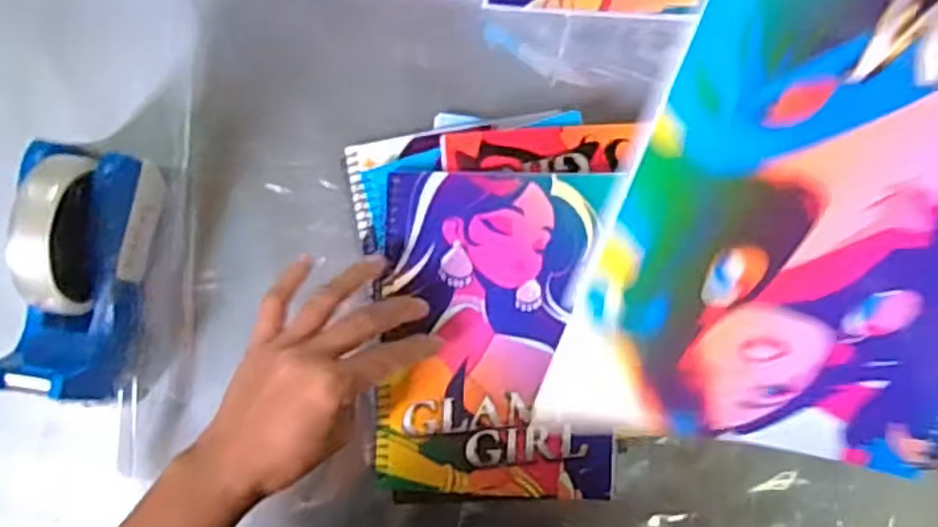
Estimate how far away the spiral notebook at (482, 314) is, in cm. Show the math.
Opposite edges: (496, 172), (494, 498)
Real size: about 20.1 cm
Size in pixels = sqrt((496 - 494)^2 + (498 - 172)^2) = 326 px
Focal length: about 750 px
Distance = focal length * real size / size in pixels = 750 * 20.1 / 326 = 46.2 cm
